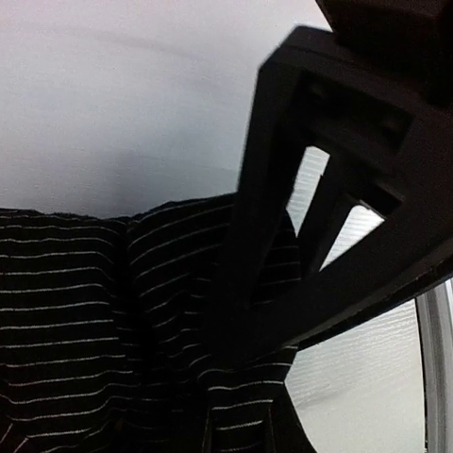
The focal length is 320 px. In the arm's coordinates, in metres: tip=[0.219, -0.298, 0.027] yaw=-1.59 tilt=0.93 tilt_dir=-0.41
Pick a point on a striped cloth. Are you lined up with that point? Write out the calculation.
Striped cloth: pixel (75, 353)
Going straight down, the gripper lands at: (206, 379)
Gap right in the image ≈ -0.050 m
Gap up in the image ≈ 0.008 m
Image right, in the arm's axes = (cos(yaw), sin(yaw)) = (cos(-1.59), sin(-1.59)) = (-0.019, -1.000)
Image up, in the arm's axes = (-sin(yaw), cos(yaw)) = (1.000, -0.019)
Move = gap right × image right + gap up × image up = -0.050 × (-0.019, -1.000) + 0.008 × (1.000, -0.019) = (0.009, 0.050) m
New position = tip + move = (0.219, -0.298) + (0.009, 0.050) = (0.228, -0.248) m
Length of the move = √(0.009² + 0.050²) = 0.051 m
Lined up (within 0.02 m)? 0.051 ≥ 0.02, so no
